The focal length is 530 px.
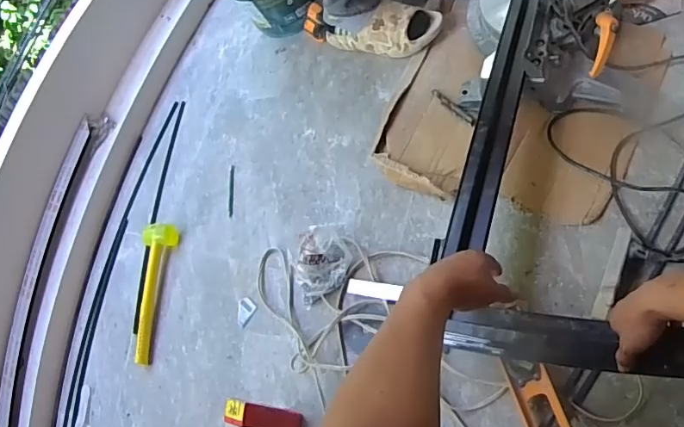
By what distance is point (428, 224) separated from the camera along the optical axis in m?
0.872

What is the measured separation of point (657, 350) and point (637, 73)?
1.627 ft

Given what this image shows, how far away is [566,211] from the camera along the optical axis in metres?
0.757

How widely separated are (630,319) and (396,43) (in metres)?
0.731

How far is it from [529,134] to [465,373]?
40.3cm

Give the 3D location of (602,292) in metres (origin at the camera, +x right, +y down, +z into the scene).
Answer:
(0.339, 0.114, 0.641)

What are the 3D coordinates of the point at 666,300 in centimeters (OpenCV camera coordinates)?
(29.5, 9.1, 42.4)

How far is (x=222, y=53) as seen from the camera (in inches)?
53.32

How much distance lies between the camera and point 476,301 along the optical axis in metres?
0.543

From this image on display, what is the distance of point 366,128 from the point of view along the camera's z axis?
1021 mm

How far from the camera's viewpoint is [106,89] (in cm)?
140.1

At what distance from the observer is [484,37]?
909 millimetres

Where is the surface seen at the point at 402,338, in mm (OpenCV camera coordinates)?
(47, 106, 445)

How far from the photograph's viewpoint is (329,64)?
3.746 ft

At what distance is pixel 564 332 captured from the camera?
57.8 centimetres

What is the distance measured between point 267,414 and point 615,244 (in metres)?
0.553
